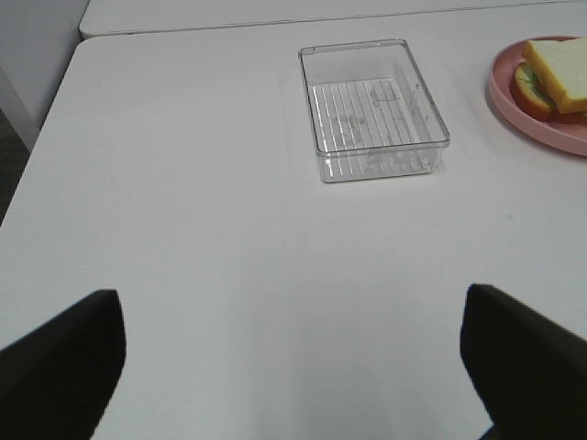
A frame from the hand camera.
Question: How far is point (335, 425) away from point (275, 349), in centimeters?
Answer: about 7.1 centimeters

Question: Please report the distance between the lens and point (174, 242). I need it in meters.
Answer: about 0.437 meters

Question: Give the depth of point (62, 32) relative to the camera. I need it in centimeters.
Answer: about 64.9 centimeters

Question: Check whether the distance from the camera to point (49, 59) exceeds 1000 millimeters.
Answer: nope

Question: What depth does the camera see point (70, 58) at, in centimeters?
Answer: about 66.8 centimeters

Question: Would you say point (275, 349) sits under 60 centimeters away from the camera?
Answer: yep

